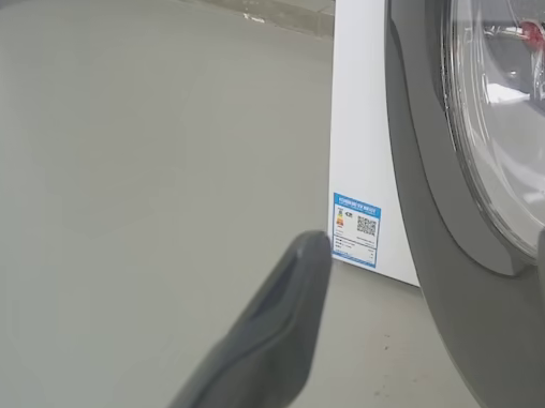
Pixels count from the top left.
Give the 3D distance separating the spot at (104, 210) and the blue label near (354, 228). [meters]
approx. 0.416m

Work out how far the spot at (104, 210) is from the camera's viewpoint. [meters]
approx. 0.921m

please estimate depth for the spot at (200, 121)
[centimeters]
approx. 113.3cm

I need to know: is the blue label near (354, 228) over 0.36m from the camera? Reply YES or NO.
YES

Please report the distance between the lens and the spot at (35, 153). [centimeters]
approx. 106.0cm

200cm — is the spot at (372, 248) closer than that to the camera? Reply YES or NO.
YES

